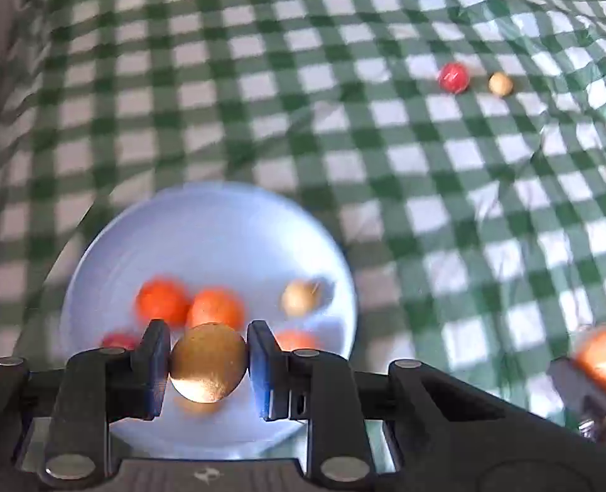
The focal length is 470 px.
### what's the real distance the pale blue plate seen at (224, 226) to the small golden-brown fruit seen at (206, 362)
about 22.7 cm

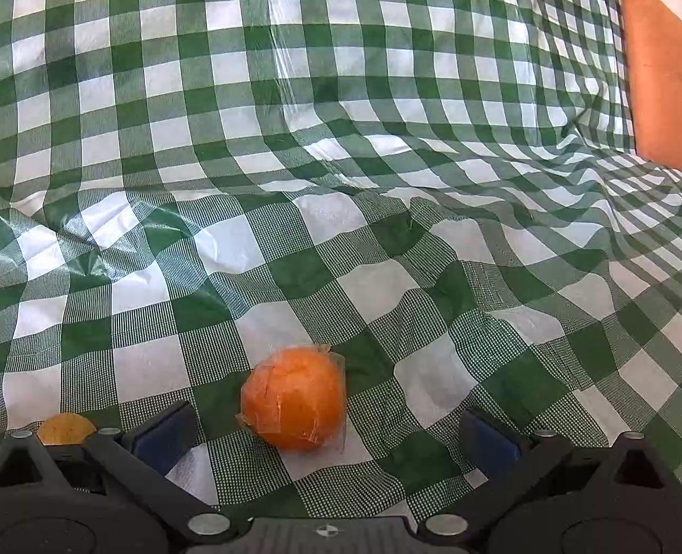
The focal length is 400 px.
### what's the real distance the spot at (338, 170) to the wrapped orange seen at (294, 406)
about 21.4 cm

